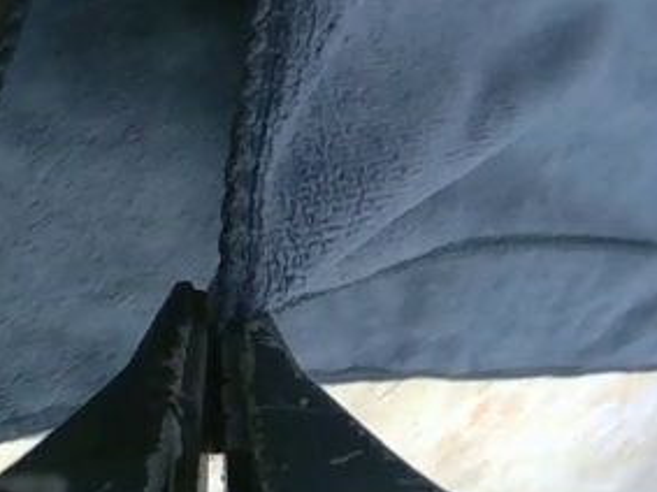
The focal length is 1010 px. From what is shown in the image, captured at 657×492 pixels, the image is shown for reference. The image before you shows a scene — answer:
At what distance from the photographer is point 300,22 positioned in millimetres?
161

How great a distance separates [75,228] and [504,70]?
0.113 metres

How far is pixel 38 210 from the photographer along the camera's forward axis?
18.4 centimetres

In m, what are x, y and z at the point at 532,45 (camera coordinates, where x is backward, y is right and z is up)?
(-0.250, 0.049, 0.050)

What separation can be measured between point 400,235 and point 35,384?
3.93 inches

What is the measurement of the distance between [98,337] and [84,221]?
0.032 metres

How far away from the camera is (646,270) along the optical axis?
395 mm

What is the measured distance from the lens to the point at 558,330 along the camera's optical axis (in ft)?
1.229

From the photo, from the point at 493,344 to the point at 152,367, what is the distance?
0.826 ft

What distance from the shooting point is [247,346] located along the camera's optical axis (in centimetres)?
11.6

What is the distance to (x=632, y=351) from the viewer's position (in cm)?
43.4

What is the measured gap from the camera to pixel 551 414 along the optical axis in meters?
0.440

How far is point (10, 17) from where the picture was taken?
0.517 ft

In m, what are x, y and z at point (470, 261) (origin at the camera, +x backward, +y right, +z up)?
(-0.309, 0.041, -0.004)

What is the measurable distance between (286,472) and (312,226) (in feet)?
0.398

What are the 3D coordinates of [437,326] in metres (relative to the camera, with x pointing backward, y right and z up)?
(-0.318, 0.032, -0.024)

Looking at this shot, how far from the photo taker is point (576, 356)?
0.400 metres
